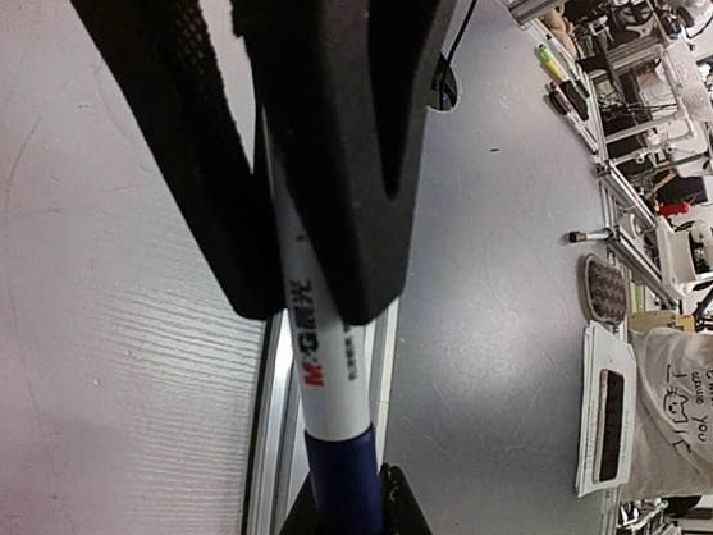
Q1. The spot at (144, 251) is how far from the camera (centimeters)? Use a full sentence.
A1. Relative to the camera, the spot at (144, 251) sits at a depth of 22.2 centimeters.

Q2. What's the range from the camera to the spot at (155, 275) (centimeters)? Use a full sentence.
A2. In this image, the depth of the spot at (155, 275) is roughly 22.4 centimeters.

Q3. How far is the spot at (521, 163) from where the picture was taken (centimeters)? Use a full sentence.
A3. The camera sees the spot at (521, 163) at a depth of 46.7 centimeters.

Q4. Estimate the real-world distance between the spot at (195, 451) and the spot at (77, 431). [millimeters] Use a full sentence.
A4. The spot at (195, 451) and the spot at (77, 431) sit about 67 millimeters from each other.

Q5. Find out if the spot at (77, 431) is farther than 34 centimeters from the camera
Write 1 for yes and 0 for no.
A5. 0

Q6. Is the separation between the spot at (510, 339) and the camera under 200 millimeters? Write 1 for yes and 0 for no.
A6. 0

